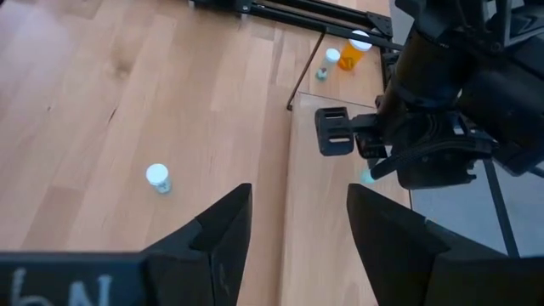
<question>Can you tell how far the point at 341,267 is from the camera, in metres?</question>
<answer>0.365</answer>
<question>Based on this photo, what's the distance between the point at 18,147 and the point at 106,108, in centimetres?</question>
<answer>12.4</answer>
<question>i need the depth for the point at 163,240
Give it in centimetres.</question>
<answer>6.3</answer>
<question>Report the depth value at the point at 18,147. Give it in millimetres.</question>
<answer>380</answer>
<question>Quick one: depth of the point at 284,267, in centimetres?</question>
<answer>35.1</answer>
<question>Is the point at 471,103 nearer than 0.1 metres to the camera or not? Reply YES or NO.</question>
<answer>NO</answer>
